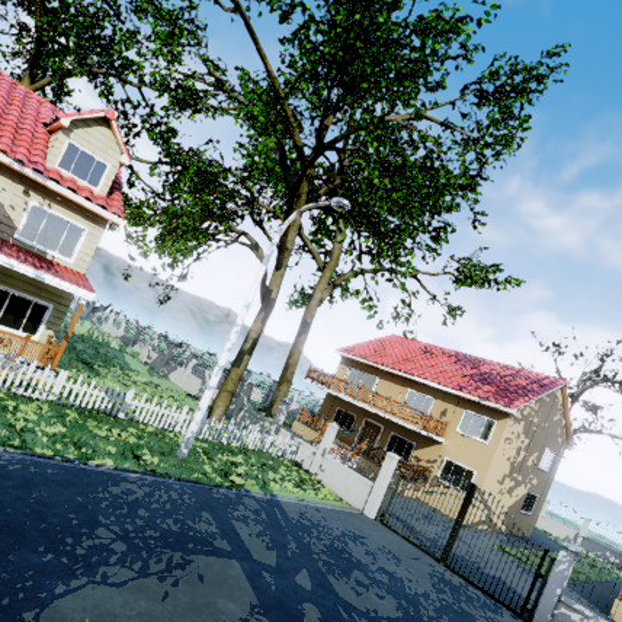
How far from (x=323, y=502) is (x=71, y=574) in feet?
38.3

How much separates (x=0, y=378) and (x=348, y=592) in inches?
422

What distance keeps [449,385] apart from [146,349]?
22.0 meters

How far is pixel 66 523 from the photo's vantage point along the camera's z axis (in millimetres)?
7434

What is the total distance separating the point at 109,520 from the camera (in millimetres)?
8198

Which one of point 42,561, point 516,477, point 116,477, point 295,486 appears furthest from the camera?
point 516,477

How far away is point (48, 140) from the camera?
1653 cm

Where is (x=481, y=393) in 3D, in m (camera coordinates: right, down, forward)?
(9.76, 4.83, 27.07)

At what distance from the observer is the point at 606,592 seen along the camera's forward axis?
76.5 feet

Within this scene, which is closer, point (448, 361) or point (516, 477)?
point (516, 477)

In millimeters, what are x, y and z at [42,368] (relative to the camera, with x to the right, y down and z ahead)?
(-8736, 1904, 14551)

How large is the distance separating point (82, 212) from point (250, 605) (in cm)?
1414

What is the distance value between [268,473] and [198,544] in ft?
25.7

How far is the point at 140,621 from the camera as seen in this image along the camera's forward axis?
587 centimetres

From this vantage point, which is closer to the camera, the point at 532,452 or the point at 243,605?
the point at 243,605

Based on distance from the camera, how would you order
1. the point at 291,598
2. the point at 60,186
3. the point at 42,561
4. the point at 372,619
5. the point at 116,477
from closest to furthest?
the point at 42,561, the point at 291,598, the point at 372,619, the point at 116,477, the point at 60,186

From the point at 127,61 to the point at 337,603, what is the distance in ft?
98.8

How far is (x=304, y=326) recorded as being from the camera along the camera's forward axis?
118 feet

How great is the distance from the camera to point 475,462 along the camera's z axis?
84.5 ft

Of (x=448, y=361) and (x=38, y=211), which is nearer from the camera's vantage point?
(x=38, y=211)

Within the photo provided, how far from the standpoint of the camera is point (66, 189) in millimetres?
15442

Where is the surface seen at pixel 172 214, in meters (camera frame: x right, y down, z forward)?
(-5.59, -3.80, 18.64)

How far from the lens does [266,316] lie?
2118cm
